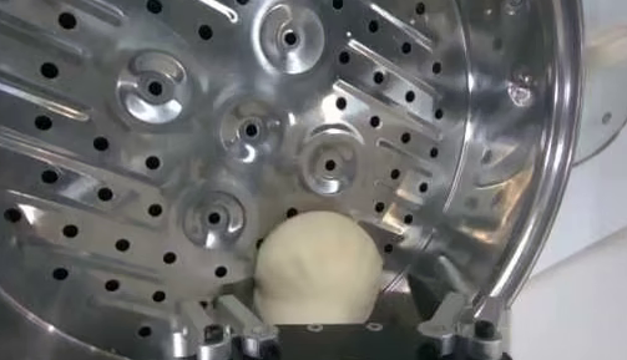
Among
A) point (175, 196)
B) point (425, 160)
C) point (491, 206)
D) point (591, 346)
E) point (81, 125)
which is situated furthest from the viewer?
point (591, 346)

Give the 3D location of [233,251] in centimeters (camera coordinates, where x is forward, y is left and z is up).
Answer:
(23.0, 4.5, -4.0)

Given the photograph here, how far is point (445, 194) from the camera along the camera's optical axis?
26.7 cm

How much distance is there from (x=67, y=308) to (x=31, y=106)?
0.10 metres

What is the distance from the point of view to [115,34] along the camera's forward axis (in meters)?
0.18

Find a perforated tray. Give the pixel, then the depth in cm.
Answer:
(165, 92), 19.9 cm

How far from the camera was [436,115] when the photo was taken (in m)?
0.26

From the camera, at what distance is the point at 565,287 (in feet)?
1.73

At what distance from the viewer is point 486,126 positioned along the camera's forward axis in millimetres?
247

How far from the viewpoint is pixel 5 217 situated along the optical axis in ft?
0.62

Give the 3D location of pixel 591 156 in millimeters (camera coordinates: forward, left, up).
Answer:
(528, -362, 31)

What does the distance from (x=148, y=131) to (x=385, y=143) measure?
0.433 ft

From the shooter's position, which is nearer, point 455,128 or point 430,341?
point 430,341

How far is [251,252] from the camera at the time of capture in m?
0.23

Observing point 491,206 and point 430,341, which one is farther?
point 491,206

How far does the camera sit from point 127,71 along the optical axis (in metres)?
0.19

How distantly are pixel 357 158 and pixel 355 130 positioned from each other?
0.02 meters

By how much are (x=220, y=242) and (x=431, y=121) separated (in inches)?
5.77
